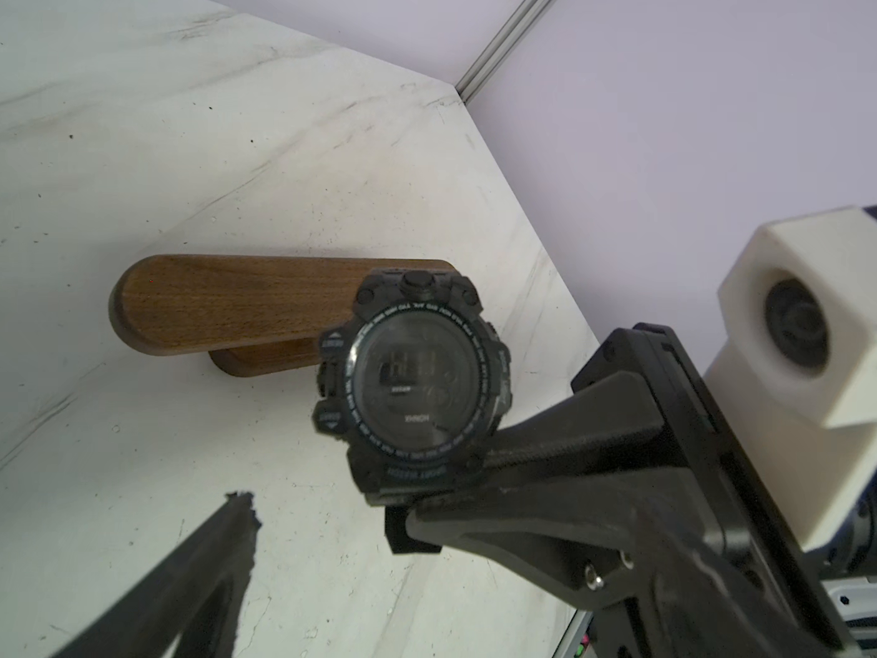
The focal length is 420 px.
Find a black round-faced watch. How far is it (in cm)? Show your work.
Position in the image: (414, 379)
Edges: (318, 384), (510, 392)
Size in pixels = √((510 - 318)² + (392 - 384)²) = 192 px
True size ≈ 5.2 cm
Distance = focal length × true size / size in pixels = 420 × 5.2 / 192 = 11.4 cm
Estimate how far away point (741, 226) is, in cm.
62.3
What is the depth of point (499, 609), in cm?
35.2
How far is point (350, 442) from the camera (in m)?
0.110
